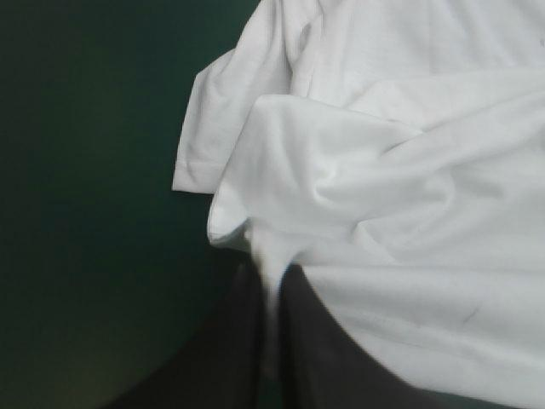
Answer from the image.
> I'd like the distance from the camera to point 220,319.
8.7 cm.
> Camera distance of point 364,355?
7.5 cm.
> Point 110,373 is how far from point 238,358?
20.3 cm.
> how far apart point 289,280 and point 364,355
3.2 cm.
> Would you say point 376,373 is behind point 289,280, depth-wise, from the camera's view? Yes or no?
No.
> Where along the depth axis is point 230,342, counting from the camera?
7.7 cm.
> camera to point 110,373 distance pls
24.1 cm.
